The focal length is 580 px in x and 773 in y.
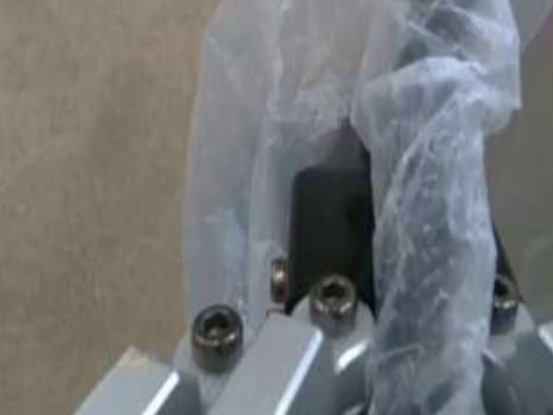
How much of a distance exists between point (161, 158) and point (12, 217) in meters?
0.111

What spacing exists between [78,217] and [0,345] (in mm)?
82

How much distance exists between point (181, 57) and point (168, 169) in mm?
83

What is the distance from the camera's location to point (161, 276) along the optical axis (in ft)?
1.428

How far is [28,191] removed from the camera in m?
0.447

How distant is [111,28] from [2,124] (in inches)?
4.16

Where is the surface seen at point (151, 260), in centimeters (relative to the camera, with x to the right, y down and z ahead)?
(-9.0, 2.9, 43.8)

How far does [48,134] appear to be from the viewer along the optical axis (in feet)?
1.526

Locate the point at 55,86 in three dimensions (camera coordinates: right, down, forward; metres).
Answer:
(-0.177, -0.074, 0.481)

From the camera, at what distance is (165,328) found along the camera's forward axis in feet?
1.386

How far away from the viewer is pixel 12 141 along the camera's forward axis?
1.510 ft

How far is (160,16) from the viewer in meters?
0.516

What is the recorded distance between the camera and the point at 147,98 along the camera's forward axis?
19.10 inches

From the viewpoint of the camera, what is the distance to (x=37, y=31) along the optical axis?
0.497 metres

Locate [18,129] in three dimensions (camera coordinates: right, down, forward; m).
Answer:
(-0.198, -0.046, 0.464)

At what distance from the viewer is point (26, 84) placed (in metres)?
0.478
